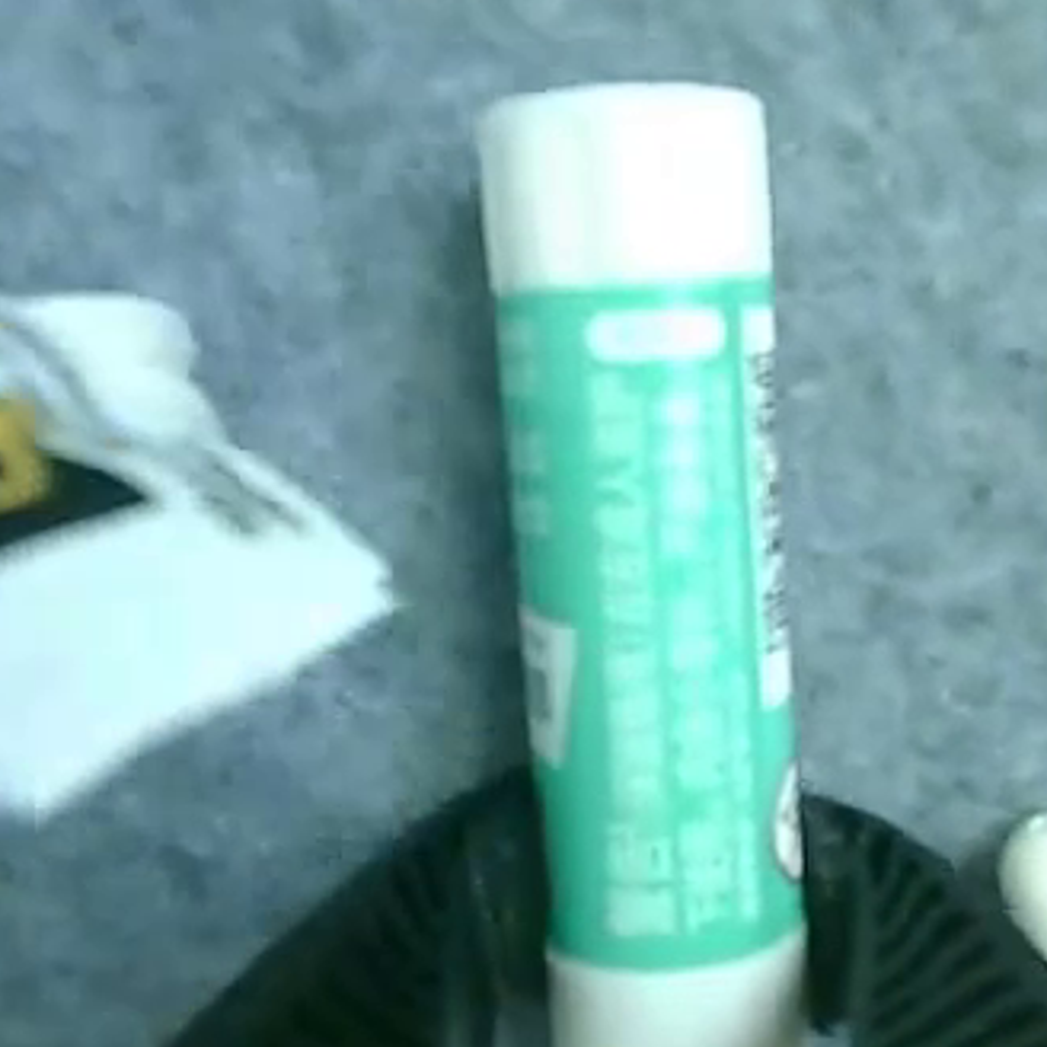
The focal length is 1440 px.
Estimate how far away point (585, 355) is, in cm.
9.7
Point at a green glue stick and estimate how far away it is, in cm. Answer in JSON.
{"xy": [624, 193], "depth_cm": 9.5}
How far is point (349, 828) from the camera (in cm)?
12.0
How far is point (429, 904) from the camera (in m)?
0.104
